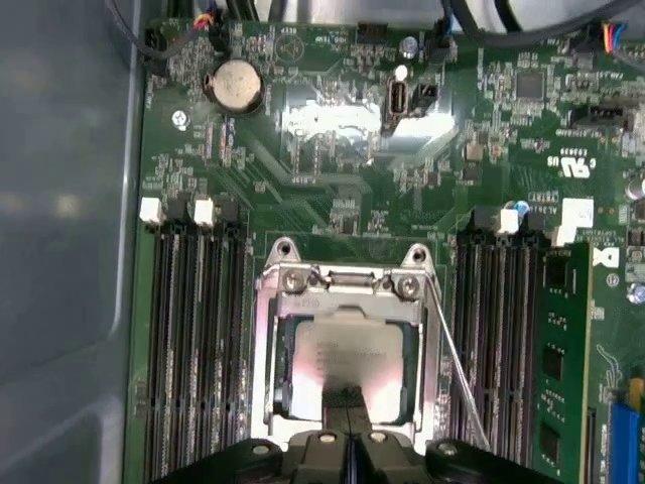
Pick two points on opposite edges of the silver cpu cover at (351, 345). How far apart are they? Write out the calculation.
Real size ≈ 7.5 cm
Edges: (255, 341), (439, 349)
Size in pixels = √((439 - 255)² + (349 - 341)²) = 184 px
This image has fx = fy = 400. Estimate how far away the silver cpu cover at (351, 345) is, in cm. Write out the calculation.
Distance from the camera = focal length · real size / size in pixels = 400 · 7.5 / 184 = 16.3 cm
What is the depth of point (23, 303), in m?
0.109
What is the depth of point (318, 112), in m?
0.168
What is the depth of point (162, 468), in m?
0.163
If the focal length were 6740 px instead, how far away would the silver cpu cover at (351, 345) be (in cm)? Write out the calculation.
Distance from the camera = focal length · real size / size in pixels = 6740 · 7.5 / 184 = 274.7 cm
